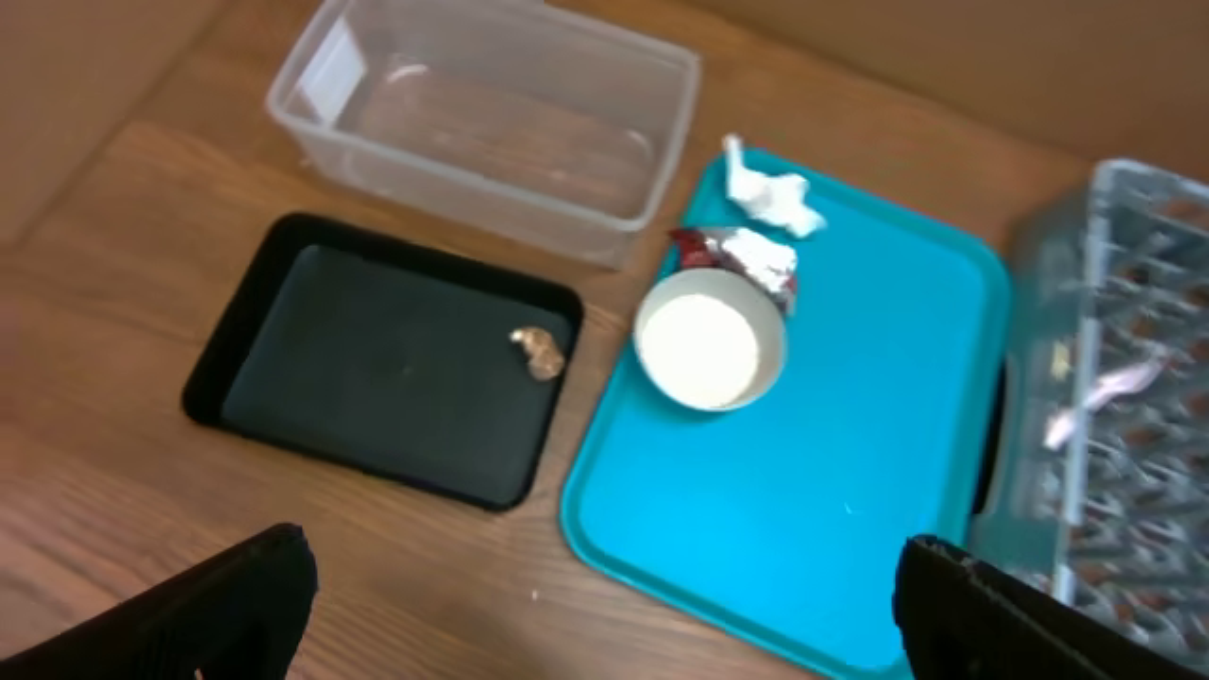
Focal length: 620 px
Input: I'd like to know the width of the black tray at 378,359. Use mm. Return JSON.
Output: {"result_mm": 188}
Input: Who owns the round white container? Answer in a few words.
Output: Can't tell from the photo.
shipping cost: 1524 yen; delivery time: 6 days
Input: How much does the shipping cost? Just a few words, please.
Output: 1524 yen
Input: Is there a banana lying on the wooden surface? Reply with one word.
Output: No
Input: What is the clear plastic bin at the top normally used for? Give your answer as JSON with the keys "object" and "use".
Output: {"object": "clear plastic bin", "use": "storing or holding items"}
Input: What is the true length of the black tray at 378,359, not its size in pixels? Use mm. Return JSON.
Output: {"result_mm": 273}
